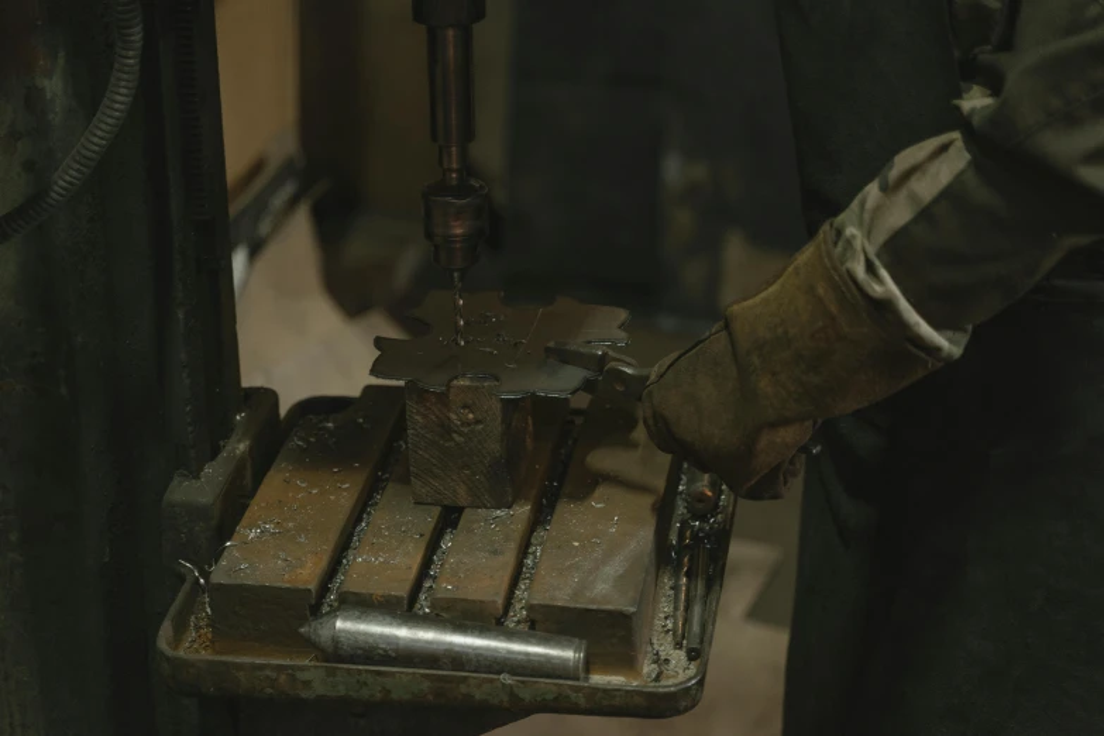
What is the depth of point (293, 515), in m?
2.182
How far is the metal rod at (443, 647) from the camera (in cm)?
207.8
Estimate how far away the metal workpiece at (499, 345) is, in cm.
225.1
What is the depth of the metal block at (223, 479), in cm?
223.4
